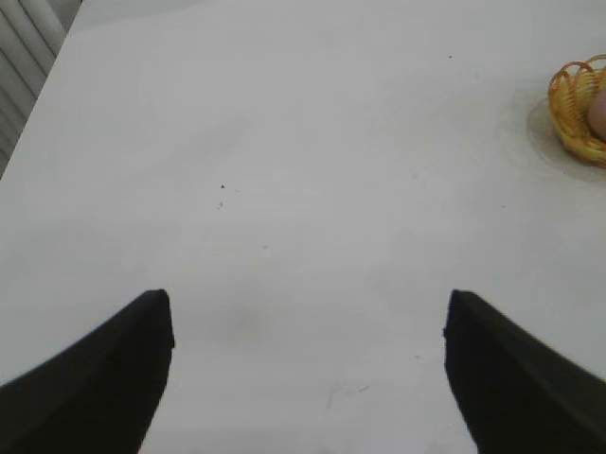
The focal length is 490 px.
### Locate the basket and estimate the distance from the camera (inches).
x=572, y=109, 17.8 in

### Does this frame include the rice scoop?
No

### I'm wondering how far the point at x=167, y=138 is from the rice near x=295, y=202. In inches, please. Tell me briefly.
I don't see any rice in this image.

### How far is the point at x=343, y=171 to the point at x=491, y=163? In inches, please. Answer in a sentence.
The estimated distance from the point at x=491, y=163 to the point at x=343, y=171 is 5.3 in.

### depth from camera for the point at x=80, y=43
In inches, please. Answer in a sentence.
The point at x=80, y=43 appears at a camera distance of 21.7 in.

